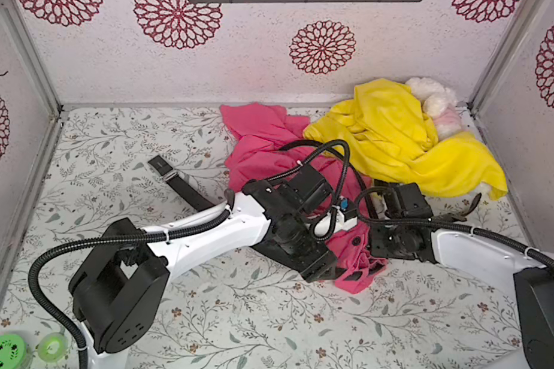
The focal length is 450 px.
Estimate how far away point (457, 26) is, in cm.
109.3
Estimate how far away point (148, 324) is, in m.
0.512
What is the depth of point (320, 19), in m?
1.080
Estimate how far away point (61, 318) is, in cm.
51.3
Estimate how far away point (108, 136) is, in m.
1.168
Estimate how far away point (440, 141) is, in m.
0.992
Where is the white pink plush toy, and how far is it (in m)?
(450, 117), 1.069 m
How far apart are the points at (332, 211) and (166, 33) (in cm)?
62.5
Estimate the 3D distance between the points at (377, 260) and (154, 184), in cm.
53.3
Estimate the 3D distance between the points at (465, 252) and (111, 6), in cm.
89.0
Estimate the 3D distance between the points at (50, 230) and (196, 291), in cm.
36.3
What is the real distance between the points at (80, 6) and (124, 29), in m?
0.110
